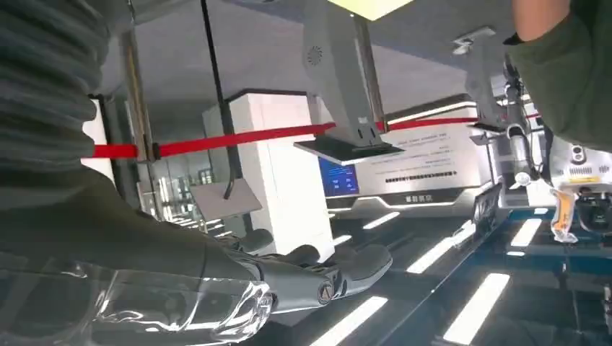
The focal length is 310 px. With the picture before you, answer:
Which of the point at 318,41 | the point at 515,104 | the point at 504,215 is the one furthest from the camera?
the point at 504,215

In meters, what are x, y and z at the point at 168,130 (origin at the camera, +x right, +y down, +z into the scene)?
(-1.701, -0.560, 3.848)

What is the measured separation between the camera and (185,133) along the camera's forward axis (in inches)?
156.58

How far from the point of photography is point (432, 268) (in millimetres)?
3563

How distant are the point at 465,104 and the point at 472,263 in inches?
129.83

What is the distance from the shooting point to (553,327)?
2.514 m

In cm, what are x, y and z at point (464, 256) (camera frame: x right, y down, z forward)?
(189.4, 98.0, 371.9)

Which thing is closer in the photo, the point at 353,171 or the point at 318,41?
the point at 318,41

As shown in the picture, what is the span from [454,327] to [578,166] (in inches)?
61.94

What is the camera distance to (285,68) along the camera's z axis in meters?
2.956

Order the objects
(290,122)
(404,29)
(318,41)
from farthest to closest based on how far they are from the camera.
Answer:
(290,122), (404,29), (318,41)

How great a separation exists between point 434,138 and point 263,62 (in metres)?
4.273

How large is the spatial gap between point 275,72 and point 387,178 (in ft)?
13.954

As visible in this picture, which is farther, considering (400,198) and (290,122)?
(400,198)

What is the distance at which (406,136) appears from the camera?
6.249m

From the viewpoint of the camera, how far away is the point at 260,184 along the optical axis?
11.555ft

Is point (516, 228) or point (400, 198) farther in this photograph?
point (400, 198)

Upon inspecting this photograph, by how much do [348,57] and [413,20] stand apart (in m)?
1.374

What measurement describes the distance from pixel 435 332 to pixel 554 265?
6.010 ft

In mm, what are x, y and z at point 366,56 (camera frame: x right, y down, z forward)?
(380, -752, 1971)

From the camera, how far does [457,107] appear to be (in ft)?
18.985

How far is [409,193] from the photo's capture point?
20.907 ft

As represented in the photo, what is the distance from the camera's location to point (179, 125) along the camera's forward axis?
3943mm
